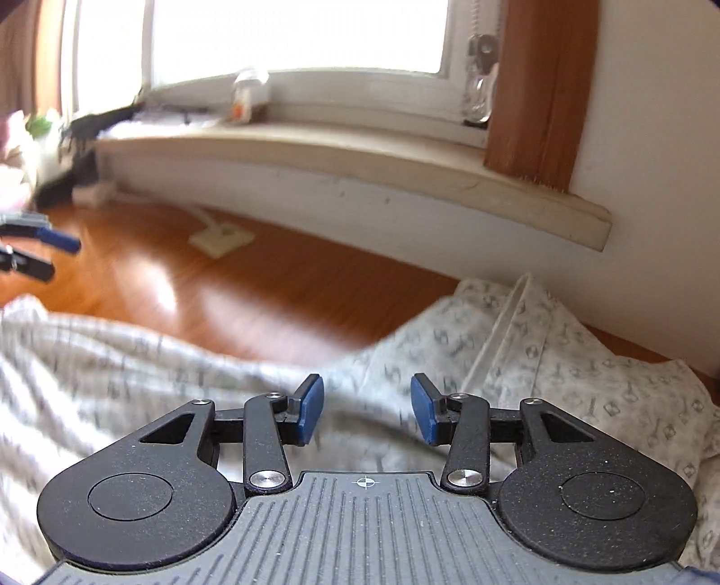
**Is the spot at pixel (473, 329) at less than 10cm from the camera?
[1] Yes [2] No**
[2]

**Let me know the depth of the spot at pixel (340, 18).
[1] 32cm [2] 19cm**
[1]

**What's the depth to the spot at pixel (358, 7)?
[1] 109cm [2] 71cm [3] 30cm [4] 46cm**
[3]

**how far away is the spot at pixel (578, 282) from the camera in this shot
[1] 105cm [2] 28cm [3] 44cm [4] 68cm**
[2]

